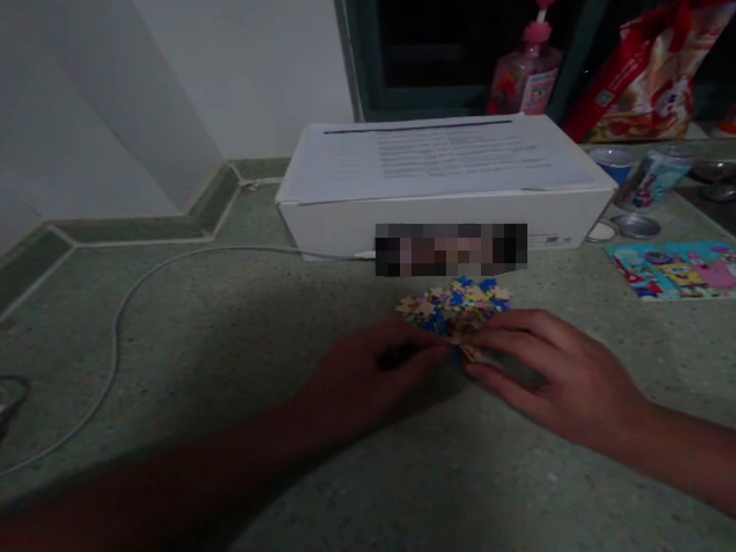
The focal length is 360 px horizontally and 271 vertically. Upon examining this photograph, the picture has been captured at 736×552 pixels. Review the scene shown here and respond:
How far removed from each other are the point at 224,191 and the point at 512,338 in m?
0.49

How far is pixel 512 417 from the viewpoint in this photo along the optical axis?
31.3 centimetres

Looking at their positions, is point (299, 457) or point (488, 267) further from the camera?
point (488, 267)

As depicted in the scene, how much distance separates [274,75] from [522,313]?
535 mm

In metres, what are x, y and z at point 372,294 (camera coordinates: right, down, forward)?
(0.007, 0.024, 0.412)

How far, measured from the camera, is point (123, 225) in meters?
0.49

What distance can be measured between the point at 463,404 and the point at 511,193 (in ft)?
0.84

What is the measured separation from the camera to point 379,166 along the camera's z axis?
38.2 cm

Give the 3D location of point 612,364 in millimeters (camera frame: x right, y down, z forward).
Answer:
(174, 81, 255)

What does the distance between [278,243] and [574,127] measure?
20.98 inches

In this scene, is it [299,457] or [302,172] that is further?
[302,172]

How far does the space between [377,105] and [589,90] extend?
1.139ft

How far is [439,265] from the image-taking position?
39.9cm

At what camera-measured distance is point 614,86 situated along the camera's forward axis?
1.400ft

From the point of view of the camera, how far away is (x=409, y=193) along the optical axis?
349 millimetres

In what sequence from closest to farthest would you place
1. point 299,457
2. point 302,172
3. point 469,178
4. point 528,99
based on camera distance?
point 299,457 → point 469,178 → point 302,172 → point 528,99

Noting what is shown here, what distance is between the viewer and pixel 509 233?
1.241 feet

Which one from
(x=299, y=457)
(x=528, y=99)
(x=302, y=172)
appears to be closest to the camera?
(x=299, y=457)

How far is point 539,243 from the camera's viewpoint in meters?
0.41

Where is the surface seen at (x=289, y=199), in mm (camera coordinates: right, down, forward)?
(-77, -102, 354)

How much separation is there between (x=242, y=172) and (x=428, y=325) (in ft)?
1.47

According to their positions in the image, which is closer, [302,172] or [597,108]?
[302,172]

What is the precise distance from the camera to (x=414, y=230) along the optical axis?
15.32 inches
